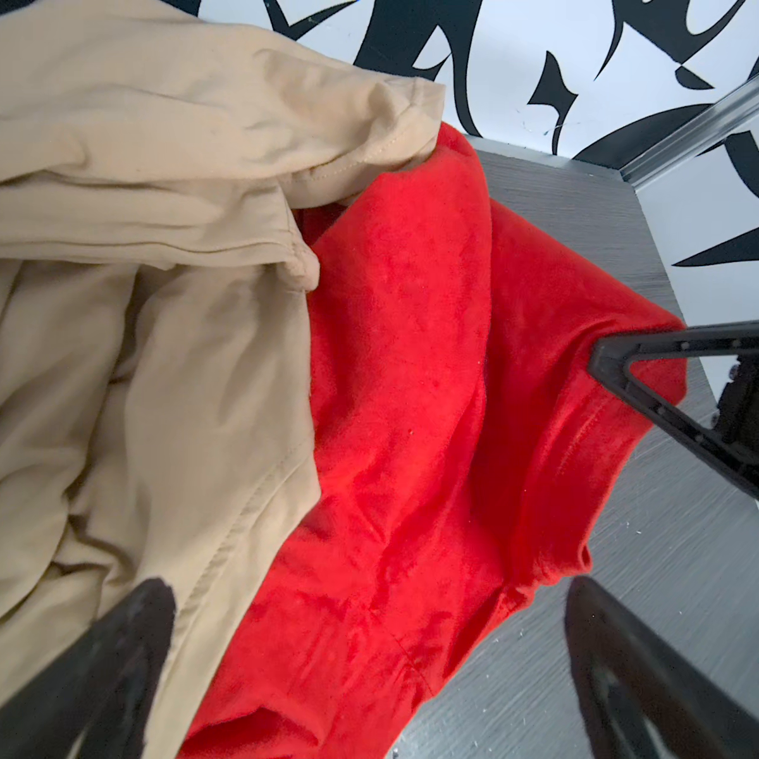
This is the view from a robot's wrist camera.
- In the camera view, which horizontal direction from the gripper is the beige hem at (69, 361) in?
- left
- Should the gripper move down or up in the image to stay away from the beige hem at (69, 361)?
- down
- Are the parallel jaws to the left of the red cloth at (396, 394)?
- yes
